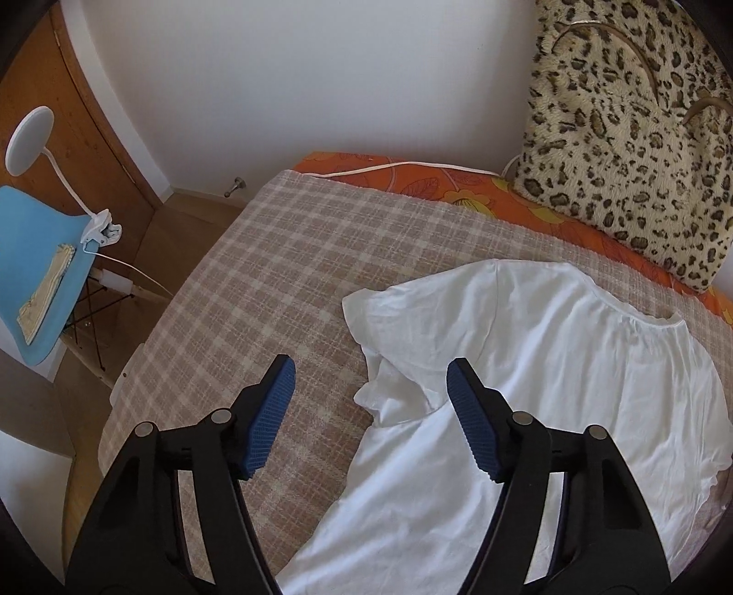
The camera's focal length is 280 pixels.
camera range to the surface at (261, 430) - 3in
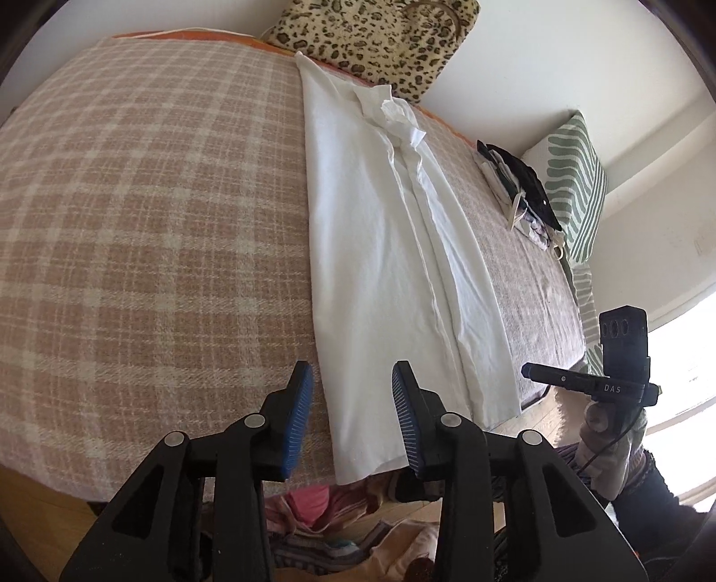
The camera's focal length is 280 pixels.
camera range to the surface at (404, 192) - 11in
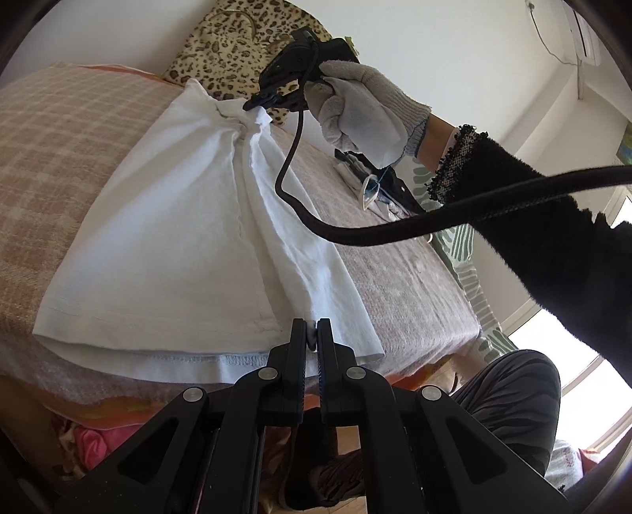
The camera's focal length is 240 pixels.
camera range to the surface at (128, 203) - 5in
